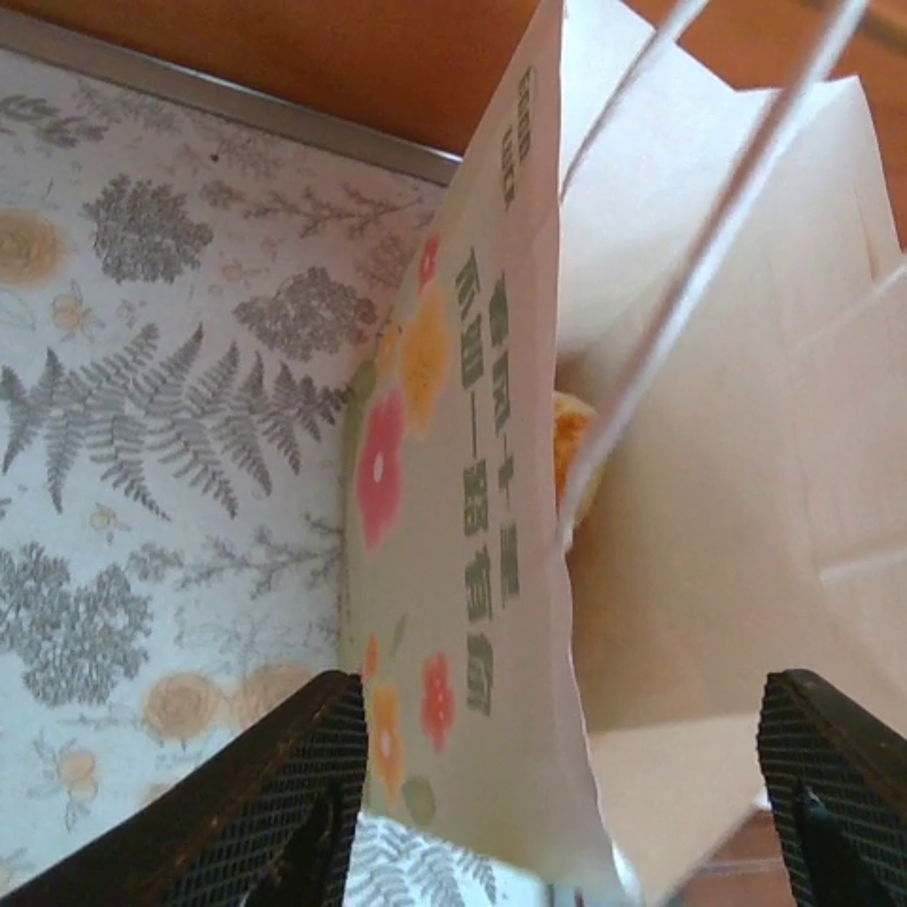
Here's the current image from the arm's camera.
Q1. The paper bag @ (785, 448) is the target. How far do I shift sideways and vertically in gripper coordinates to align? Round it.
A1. right by 7 cm and down by 3 cm

